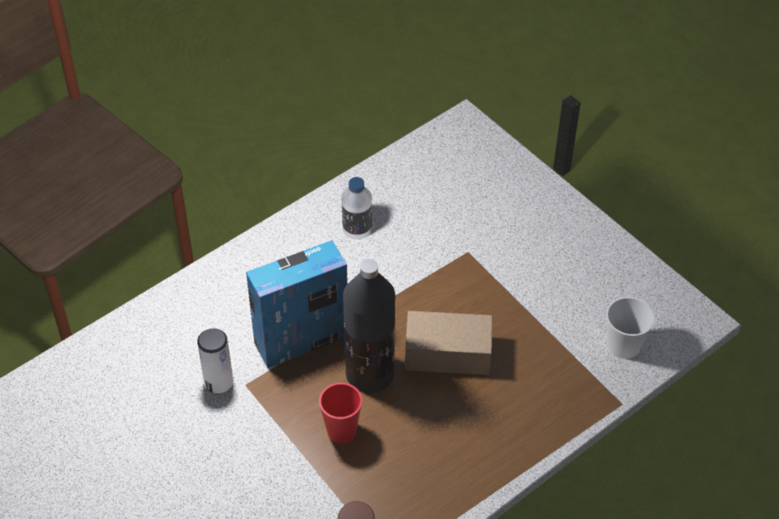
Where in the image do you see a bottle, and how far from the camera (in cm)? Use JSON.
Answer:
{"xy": [369, 329], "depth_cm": 239.9}

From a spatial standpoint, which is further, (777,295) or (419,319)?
(777,295)

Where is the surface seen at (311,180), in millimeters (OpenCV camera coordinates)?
(-220, -222, 4000)

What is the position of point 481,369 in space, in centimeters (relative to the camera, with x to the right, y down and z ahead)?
(16.6, 19.8, 256.3)

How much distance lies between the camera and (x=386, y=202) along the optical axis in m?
2.836

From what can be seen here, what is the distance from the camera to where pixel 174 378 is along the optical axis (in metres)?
2.568

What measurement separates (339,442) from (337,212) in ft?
1.752

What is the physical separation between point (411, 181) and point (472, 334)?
0.448 meters

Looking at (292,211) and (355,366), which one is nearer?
(355,366)

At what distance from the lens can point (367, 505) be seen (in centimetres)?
225.2

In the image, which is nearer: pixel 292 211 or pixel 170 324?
pixel 170 324

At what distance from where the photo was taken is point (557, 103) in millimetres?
4197

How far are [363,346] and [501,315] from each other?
1.108ft

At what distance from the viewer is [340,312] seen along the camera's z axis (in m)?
2.559

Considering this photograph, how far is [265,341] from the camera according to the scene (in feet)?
8.265

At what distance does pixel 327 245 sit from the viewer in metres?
2.488

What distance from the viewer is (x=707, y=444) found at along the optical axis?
346.4 cm

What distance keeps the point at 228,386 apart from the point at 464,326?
43.6 centimetres
